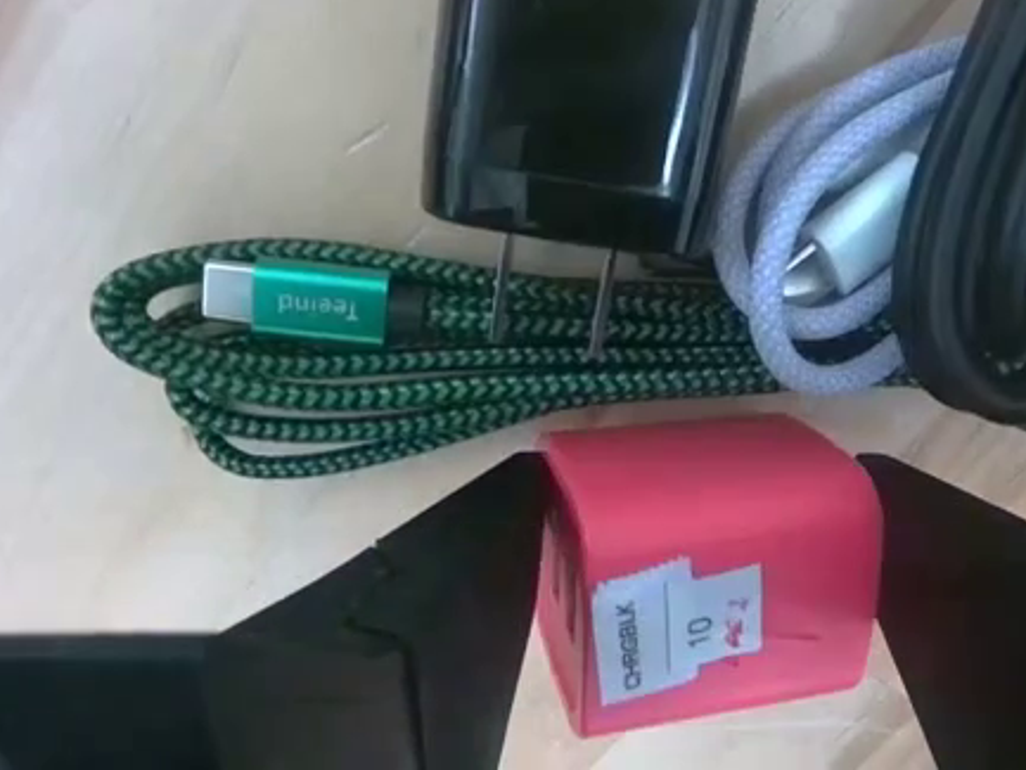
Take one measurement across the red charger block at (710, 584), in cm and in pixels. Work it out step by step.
Actual span ≈ 3.8 cm
Endpoints: (697, 421), (721, 711)
Span in the image = sqrt((721 - 697)^2 + (711 - 421)^2) = 291 px
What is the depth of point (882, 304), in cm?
9.3
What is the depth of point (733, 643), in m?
0.096
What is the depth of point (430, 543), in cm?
7.5
